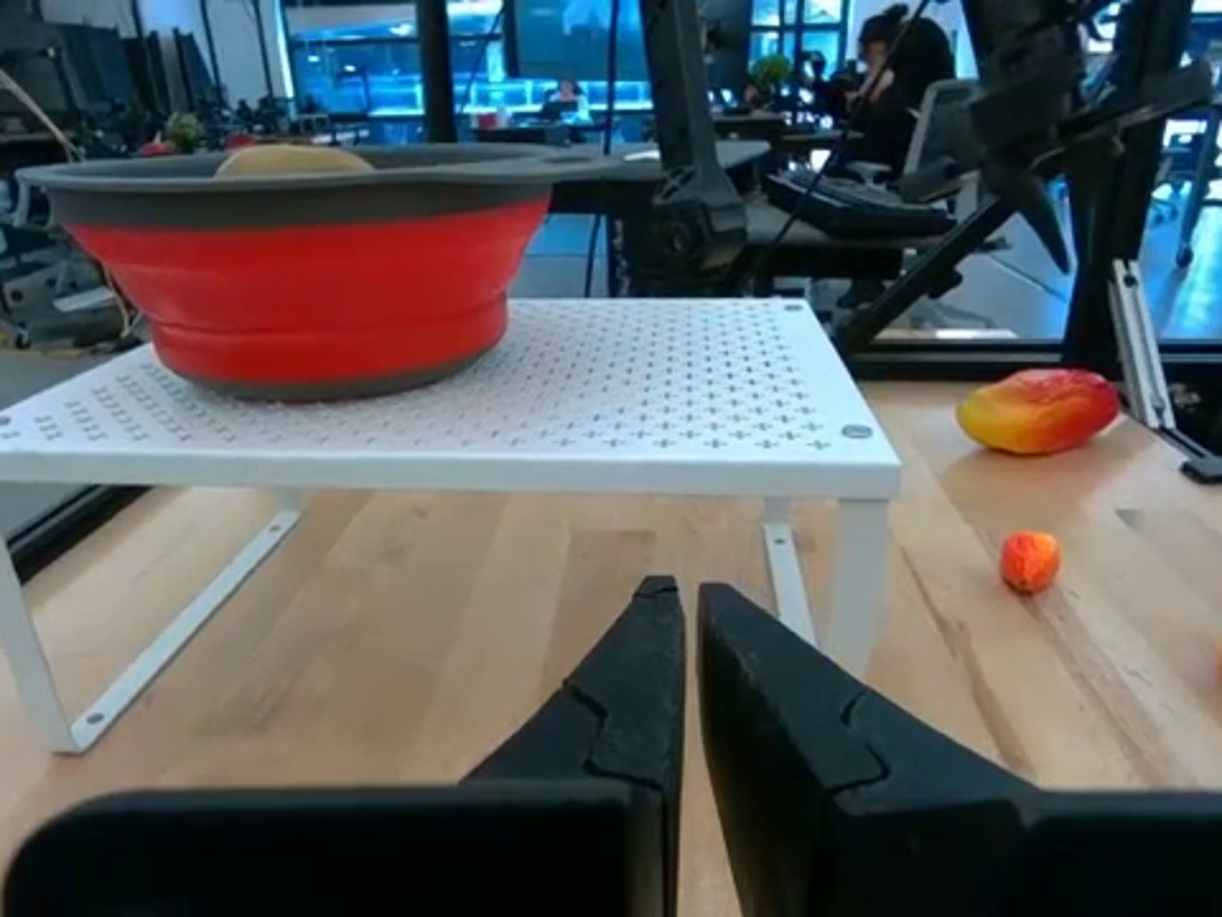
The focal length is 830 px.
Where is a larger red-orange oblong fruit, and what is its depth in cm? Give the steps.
Pixel: (1039, 411)
Edges: (958, 412), (1116, 412)
Apparent size = 1116 - 958 = 158 px
Real size: about 11.0 cm
Depth = focal length * real size / apparent size = 830 * 11.0 / 158 = 57.8 cm
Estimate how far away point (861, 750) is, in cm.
6.3
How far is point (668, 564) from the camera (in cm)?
45.6
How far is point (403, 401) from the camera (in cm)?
30.1
